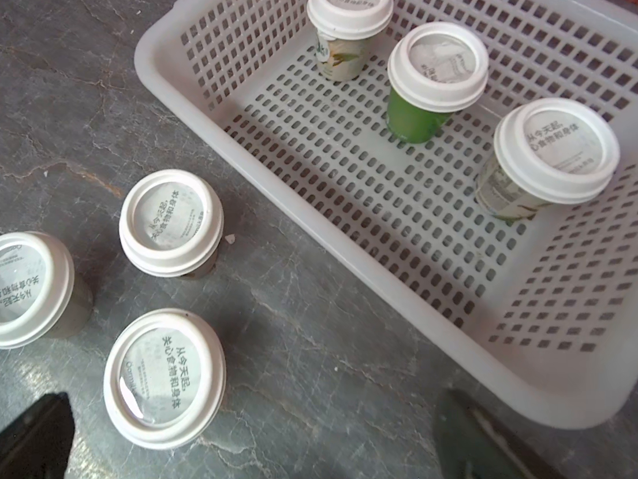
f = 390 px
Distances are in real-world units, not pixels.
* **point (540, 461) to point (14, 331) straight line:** 26.4 cm.
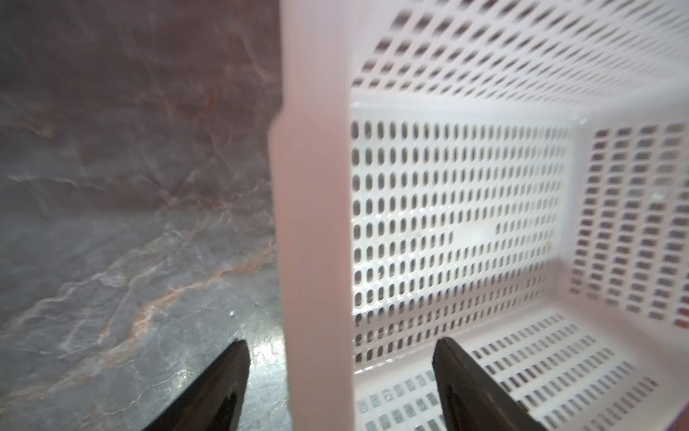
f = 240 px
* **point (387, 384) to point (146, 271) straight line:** 18.3 cm.
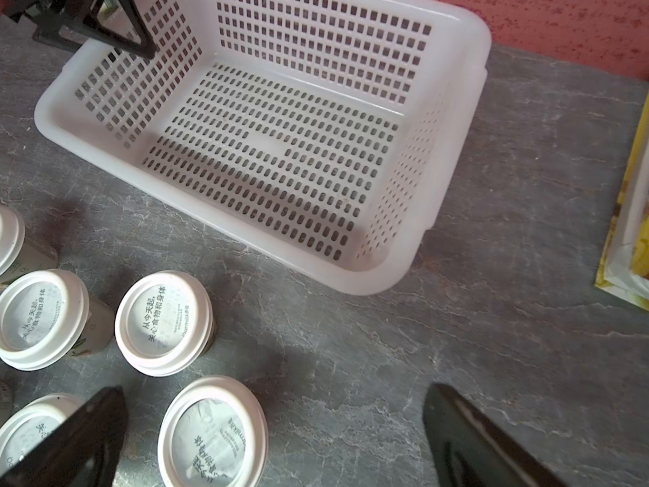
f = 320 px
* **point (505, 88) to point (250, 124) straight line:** 29.9 cm.
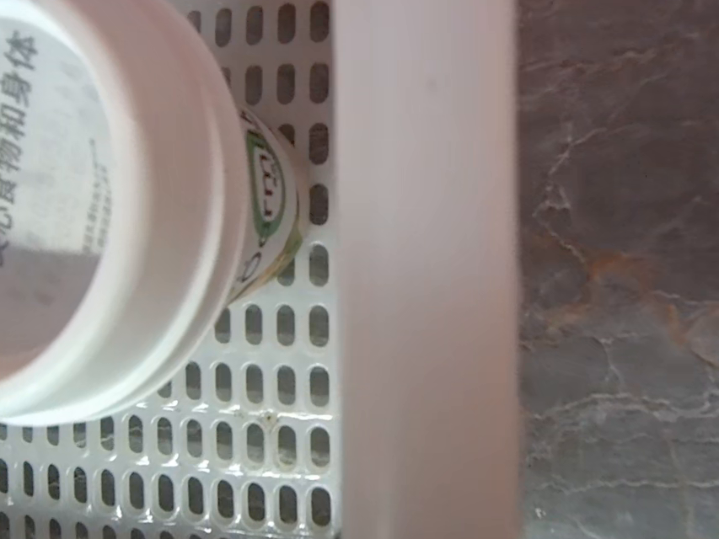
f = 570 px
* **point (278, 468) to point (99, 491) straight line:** 5.9 cm.
